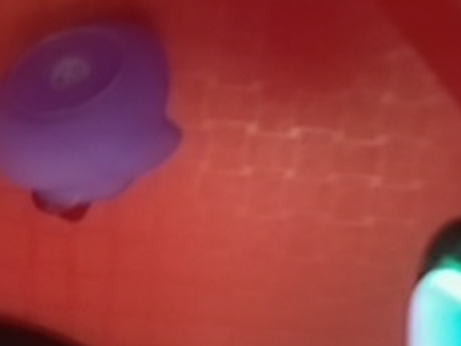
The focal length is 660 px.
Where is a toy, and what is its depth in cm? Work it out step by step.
Position in the image: (80, 110)
Edges: (59, 33), (100, 199)
Size in the image = sqrt((100 - 59)^2 + (199 - 33)^2) = 171 px
Real size ≈ 2.8 cm
Distance = focal length * real size / size in the image = 660 * 2.8 / 171 = 10.8 cm
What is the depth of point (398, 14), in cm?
10.9
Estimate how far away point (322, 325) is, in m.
0.122
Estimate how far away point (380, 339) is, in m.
0.122
